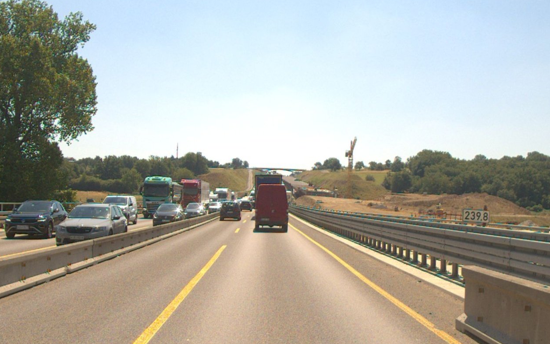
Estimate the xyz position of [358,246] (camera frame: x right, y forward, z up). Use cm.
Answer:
(303, 2569, -258)

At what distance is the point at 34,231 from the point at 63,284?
16843 mm

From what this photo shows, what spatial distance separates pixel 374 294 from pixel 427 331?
371 centimetres

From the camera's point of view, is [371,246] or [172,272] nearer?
[172,272]

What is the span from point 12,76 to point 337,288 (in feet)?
213

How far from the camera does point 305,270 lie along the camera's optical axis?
55.2 ft

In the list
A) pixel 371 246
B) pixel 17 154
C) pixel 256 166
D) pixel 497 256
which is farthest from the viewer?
pixel 17 154

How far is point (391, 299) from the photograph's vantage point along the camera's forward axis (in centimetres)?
1192

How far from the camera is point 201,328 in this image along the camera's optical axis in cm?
875

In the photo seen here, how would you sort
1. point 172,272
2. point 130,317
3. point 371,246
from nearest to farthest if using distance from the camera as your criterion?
point 130,317
point 172,272
point 371,246

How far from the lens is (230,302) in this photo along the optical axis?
11181 millimetres

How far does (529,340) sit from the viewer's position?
22.8 ft

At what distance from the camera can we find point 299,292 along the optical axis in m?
12.6

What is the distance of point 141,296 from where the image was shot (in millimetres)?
11608

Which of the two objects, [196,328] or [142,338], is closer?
[142,338]

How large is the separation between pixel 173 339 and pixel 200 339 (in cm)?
31

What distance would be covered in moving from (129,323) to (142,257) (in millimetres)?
10860

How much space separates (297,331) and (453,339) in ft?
6.11

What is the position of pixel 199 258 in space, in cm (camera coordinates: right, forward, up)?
(-216, 2009, -235)

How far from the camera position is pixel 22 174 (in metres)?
73.1

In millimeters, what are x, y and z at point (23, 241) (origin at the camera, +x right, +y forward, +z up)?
(-9545, 26601, -2515)

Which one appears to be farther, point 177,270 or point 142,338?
point 177,270

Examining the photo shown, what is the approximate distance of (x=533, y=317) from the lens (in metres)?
7.06
